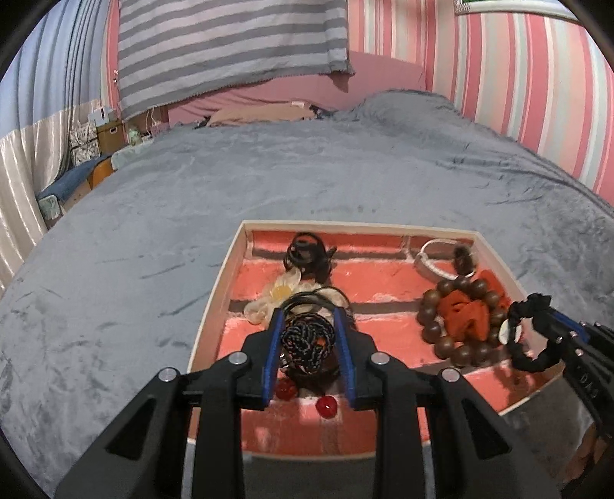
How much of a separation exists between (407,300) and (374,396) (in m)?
0.185

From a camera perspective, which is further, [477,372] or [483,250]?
[483,250]

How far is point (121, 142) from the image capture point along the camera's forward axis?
4.462ft

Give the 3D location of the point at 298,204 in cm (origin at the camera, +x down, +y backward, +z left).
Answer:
(-7.8, -38.5, 1.5)

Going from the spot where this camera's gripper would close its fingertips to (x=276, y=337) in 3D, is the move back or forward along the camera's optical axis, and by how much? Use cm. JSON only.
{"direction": "back", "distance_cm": 3.7}

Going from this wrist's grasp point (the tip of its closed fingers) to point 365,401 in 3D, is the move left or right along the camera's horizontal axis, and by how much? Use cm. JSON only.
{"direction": "right", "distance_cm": 1.9}

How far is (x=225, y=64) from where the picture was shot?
115.2 cm

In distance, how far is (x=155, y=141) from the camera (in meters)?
1.038

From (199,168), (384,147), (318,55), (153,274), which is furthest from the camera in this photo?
(318,55)

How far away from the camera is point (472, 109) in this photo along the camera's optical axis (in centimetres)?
105.5

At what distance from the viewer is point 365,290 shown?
0.239m

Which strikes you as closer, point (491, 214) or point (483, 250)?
point (483, 250)

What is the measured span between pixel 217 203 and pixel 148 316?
0.812 feet

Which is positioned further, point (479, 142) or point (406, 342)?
point (479, 142)

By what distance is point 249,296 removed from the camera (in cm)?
22.7

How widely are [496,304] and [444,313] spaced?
5.7 centimetres

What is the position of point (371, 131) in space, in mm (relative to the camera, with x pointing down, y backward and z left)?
(-579, -1004, -305)

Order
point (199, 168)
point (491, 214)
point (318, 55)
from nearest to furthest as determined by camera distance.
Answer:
1. point (491, 214)
2. point (199, 168)
3. point (318, 55)

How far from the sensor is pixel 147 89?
3.615 ft

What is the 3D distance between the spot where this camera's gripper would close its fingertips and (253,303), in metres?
0.092

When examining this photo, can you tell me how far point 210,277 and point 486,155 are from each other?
782 mm

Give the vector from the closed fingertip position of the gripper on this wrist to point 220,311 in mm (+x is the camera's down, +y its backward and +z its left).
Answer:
(18, -65, 77)

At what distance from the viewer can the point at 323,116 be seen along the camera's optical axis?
1.368 metres

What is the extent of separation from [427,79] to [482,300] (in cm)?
205.7

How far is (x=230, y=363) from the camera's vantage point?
0.073 meters

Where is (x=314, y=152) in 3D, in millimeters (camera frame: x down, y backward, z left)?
(-290, -645, -21)

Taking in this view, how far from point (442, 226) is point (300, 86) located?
4.997ft
